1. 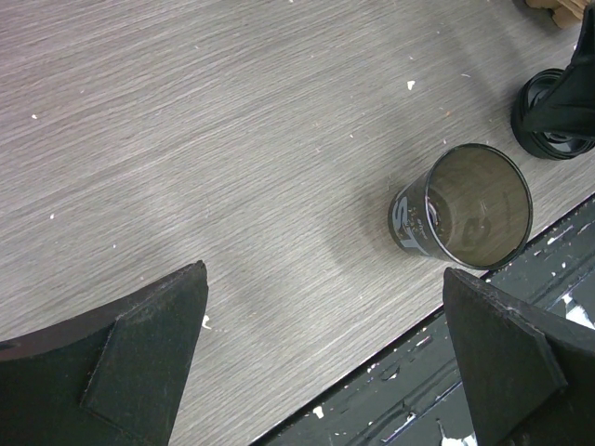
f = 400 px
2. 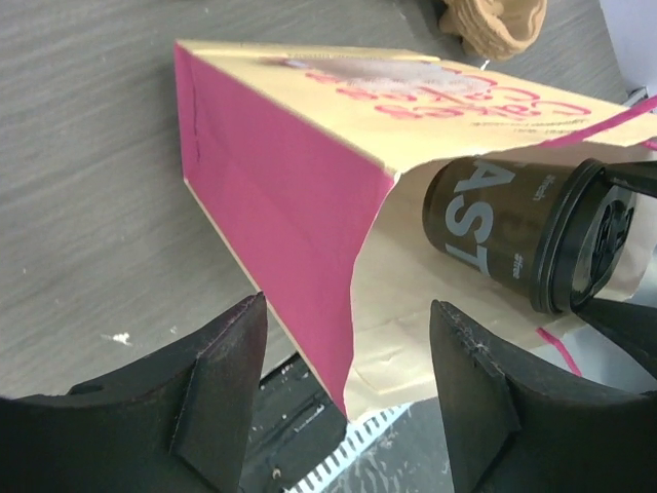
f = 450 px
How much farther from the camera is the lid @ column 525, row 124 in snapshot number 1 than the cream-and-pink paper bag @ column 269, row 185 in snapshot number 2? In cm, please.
17.9 centimeters
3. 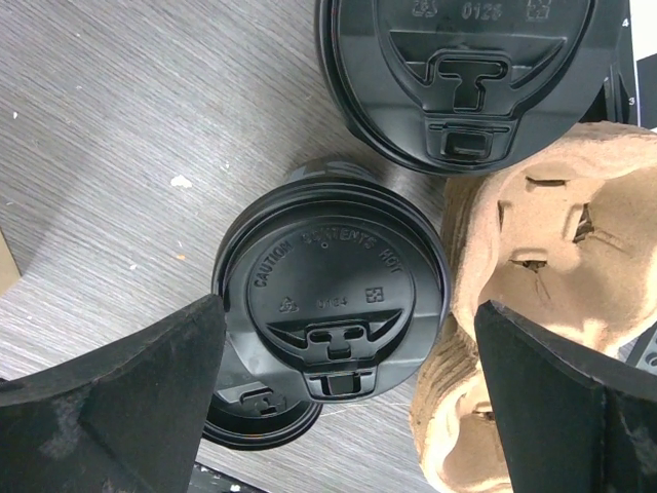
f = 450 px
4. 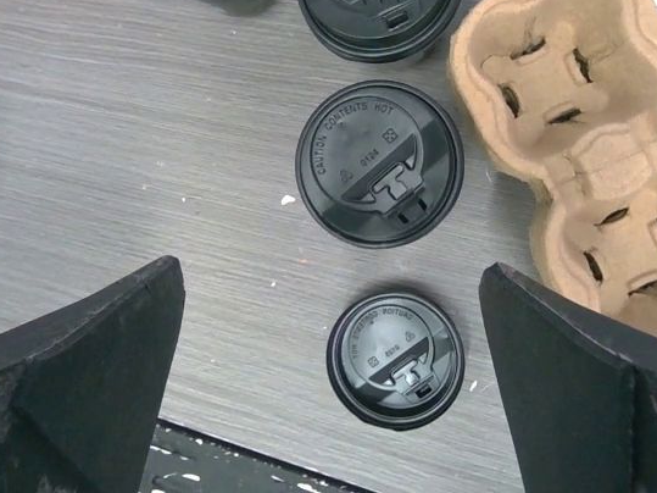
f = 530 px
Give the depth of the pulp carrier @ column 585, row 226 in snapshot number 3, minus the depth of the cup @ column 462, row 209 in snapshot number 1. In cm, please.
-12.2 centimeters
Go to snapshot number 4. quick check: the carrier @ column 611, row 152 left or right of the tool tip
right
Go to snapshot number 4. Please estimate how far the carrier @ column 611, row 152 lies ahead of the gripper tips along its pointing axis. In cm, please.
around 11.0 centimeters
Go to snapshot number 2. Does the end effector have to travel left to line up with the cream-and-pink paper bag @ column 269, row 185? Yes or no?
yes
